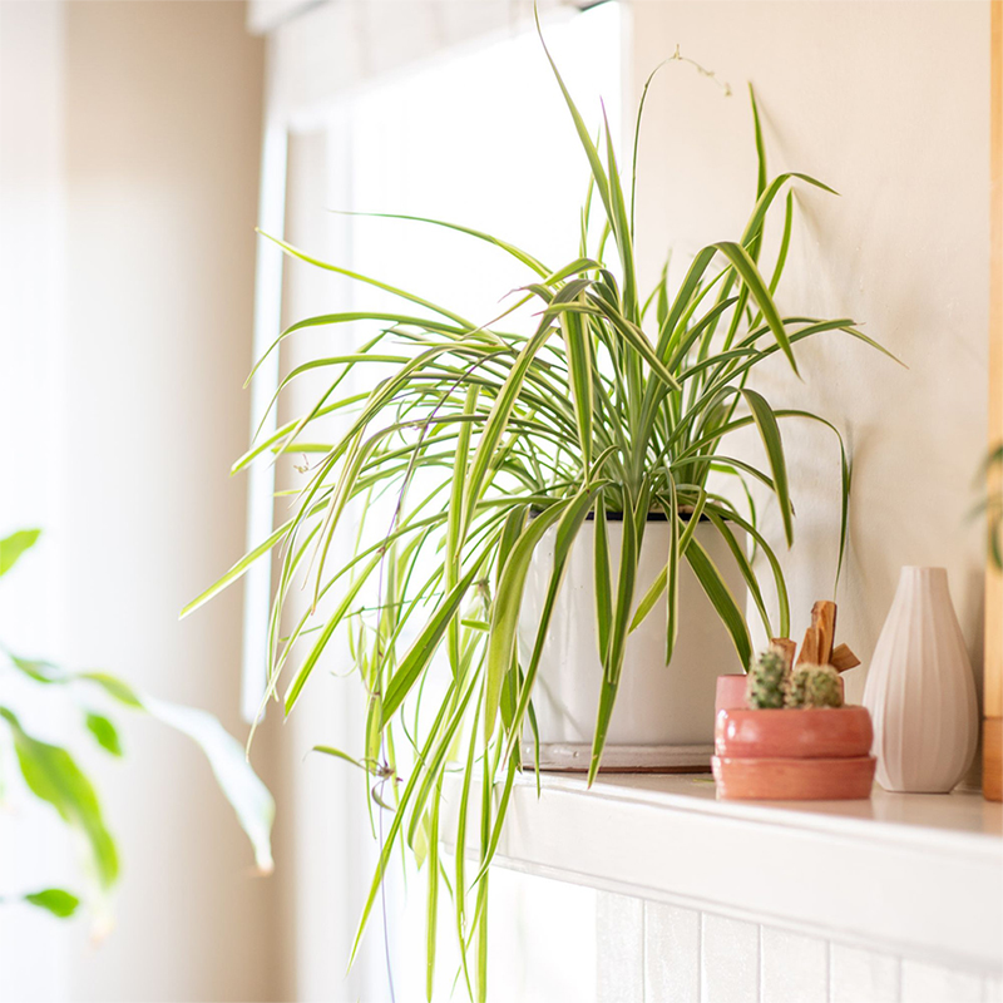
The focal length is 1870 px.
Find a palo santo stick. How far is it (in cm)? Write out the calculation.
Pixel: (824, 628)
Edge pixels: (824, 601), (824, 665)
Size in the image = 665 - 601 = 64 px
Real size ≈ 4.0 cm
Depth = focal length × real size / size in the image = 1870 × 4.0 / 64 = 116.9 cm
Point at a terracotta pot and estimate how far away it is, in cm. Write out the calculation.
Pixel: (794, 777)
Edge pixels: (714, 777), (873, 779)
Size in the image = √((873 - 714)² + (779 - 777)²) = 159 px
Real size ≈ 9.3 cm
Depth = focal length × real size / size in the image = 1870 × 9.3 / 159 = 109.4 cm
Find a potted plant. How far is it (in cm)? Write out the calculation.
Pixel: (794, 737)
Edge pixels: (717, 722), (874, 757)
Size in the image = √((874 - 717)² + (757 - 722)²) = 161 px
Real size ≈ 9.4 cm
Depth = focal length × real size / size in the image = 1870 × 9.4 / 161 = 109.2 cm
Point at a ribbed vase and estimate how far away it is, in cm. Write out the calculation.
Pixel: (922, 688)
Edge pixels: (922, 568), (924, 791)
Size in the image = √((924 - 922)² + (791 - 568)²) = 223 px
Real size ≈ 13.8 cm
Depth = focal length × real size / size in the image = 1870 × 13.8 / 223 = 115.7 cm
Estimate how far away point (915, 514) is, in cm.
125.7
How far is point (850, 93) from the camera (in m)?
1.326
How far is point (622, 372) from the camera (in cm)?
125.9
